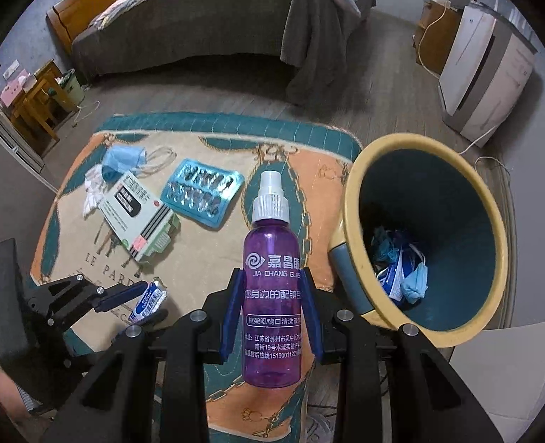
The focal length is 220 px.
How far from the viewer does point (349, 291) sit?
17.3cm

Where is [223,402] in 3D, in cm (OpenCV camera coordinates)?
(-4.5, 16.9, 14.7)

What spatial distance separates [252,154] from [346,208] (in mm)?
133

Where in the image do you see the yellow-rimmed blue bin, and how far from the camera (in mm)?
[426, 235], 338 mm

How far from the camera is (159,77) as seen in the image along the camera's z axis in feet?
2.71

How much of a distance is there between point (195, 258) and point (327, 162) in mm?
183

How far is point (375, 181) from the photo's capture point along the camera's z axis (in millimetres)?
280

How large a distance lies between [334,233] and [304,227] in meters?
0.03

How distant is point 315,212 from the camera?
0.723ft

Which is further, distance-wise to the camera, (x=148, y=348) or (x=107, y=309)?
(x=107, y=309)

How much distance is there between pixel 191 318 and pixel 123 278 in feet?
0.67

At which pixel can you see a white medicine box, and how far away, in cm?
[138,218], 22.0 cm

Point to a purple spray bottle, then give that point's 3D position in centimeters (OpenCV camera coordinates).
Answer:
[273,274], at (0.0, 2.6, 10.4)

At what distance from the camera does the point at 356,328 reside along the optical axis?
68 mm

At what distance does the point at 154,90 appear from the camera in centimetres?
77.0

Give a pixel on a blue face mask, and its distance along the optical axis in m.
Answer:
[124,161], 0.263 m

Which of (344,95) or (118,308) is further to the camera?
(344,95)

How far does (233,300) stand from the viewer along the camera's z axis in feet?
0.29

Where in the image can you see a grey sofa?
(190,38)

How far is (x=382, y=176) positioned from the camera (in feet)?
0.90

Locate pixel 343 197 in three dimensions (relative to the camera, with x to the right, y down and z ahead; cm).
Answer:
(6.9, -2.3, 20.3)

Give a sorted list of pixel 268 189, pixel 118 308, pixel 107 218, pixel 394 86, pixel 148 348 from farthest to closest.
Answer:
1. pixel 394 86
2. pixel 107 218
3. pixel 118 308
4. pixel 268 189
5. pixel 148 348

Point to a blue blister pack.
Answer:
(202, 193)
